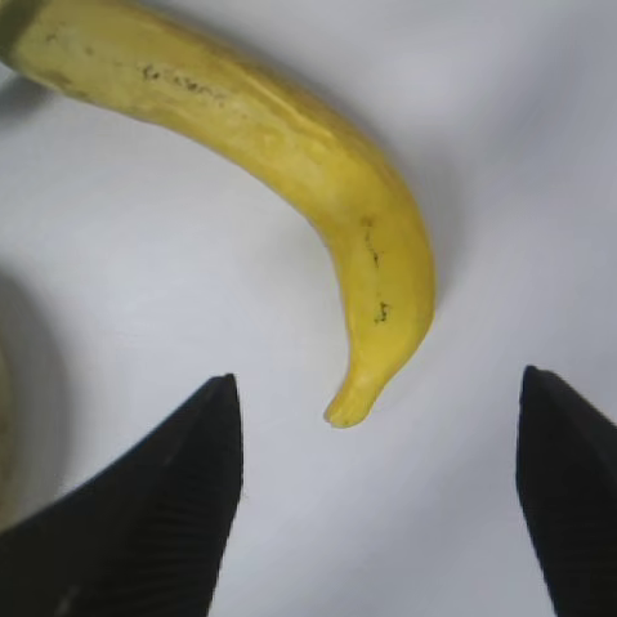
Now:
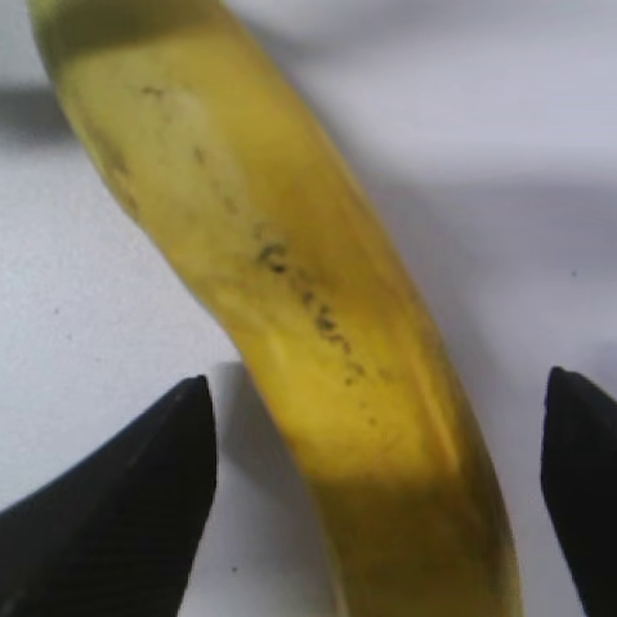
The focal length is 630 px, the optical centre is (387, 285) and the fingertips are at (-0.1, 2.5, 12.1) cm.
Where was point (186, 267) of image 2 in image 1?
[122, 106]
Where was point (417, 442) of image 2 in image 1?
[271, 111]
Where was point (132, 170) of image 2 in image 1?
[70, 79]
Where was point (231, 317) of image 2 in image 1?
[154, 113]
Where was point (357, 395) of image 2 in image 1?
[229, 108]
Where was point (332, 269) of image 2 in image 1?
[177, 59]
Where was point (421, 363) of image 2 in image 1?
[248, 76]
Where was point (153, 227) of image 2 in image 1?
[97, 98]
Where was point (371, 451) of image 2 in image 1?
[253, 129]
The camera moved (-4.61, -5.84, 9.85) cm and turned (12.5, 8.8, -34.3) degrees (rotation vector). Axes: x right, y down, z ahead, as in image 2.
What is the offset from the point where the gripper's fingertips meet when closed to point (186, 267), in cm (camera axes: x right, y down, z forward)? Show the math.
Match in image 1: (122, 106)
Lens distortion: small
Without the rotation = (122, 106) rotated by (-12.5, -8.8, 34.3) degrees = (138, 90)
Parallax in y = 90 − 267 = -177 px
Pixels from centre = 90 − 285 = -195 px
Depth = (focal length × move down − pixels from centre × move ahead) ÷ parallax = (630 × (-5.84) − (-195) × 9.85) ÷ (-177) = (-3679.2 − (-1920.75)) ÷ (-177) = -1758.45 ÷ (-177) = 9.9 cm
Right of the camera = (x − centre x) × depth ÷ focal length = (186 − 387) × 9.9 ÷ 630 = -3.2 cm
Down from the camera = (y − centre y) × depth ÷ focal length = (267 − 285) × 9.9 ÷ 630 = -0.3 cm
Offset = (right, down, depth) − fingertips = (-3.2, -0.3, 9.9) − (-0.1, 2.5, 12.1) = (-3.1, -2.8, -2.2) cm
Between the fingers? no
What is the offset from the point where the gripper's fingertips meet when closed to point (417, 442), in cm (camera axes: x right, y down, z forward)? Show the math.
Match in image 1: (271, 111)
Lens distortion: small
Without the rotation = (271, 111) rotated by (-12.5, -8.8, 34.3) degrees = (259, 181)
Parallax in y = 181 − 442 = -261 px
Pixels from centre = 181 − 285 = -104 px
Depth = (focal length × move down − pixels from centre × move ahead) ÷ parallax = (630 × (-5.84) − (-104) × 9.85) ÷ (-261) = (-3679.2 − (-1024.4)) ÷ (-261) = -2654.8 ÷ (-261) = 10.2 cm
Right of the camera = (x − centre x) × depth ÷ focal length = (417 − 387) × 10.2 ÷ 630 = 0.5 cm
Down from the camera = (y − centre y) × depth ÷ focal length = (442 − 285) × 10.2 ÷ 630 = 2.5 cm
Offset = (right, down, depth) − fingertips = (0.5, 2.5, 10.2) − (-0.1, 2.5, 12.1) = (0.6, 0.0, -1.9) cm
Between the fingers? yes
